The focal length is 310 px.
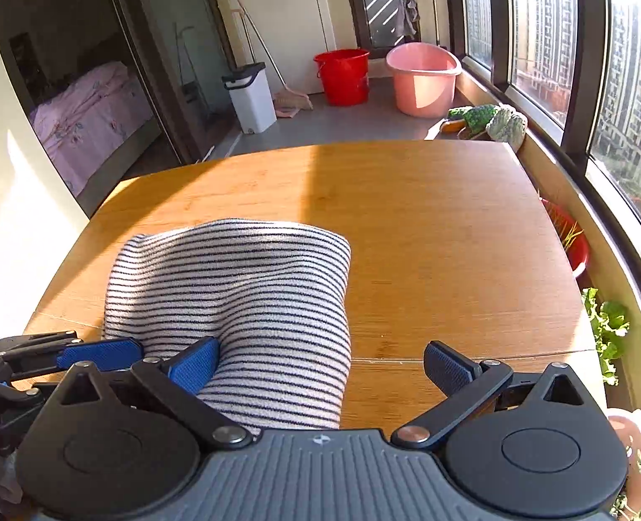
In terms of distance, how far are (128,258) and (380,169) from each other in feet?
0.81

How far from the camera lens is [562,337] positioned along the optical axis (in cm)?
15.6

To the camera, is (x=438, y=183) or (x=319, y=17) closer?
(x=438, y=183)

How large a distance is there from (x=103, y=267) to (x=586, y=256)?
1.00 metres

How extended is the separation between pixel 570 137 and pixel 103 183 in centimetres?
216.3

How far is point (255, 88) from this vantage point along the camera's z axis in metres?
1.51

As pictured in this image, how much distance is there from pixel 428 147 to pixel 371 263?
0.18 metres

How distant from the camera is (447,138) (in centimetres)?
129.5

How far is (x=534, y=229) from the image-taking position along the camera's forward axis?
0.721 ft

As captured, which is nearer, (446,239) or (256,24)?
(446,239)

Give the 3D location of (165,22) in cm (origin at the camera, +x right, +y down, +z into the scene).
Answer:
(-94.3, -145.7, 131.0)

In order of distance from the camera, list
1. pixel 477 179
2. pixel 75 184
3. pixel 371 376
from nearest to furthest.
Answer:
pixel 371 376 < pixel 477 179 < pixel 75 184

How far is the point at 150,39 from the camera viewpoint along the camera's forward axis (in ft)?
3.13

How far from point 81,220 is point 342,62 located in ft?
5.07

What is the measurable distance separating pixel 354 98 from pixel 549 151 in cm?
123.0

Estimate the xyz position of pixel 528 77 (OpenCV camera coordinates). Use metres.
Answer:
(0.905, -0.813, 0.964)

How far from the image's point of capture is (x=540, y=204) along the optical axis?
9.33 inches

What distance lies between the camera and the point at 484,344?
16.9 cm

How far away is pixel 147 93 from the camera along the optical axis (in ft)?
3.67

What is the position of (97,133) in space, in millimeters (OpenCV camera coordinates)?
(-1250, -724, 1315)

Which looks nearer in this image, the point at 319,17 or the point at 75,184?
the point at 75,184

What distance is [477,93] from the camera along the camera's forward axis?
1.32 m

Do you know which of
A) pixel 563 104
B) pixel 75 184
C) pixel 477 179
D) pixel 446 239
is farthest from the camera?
pixel 75 184
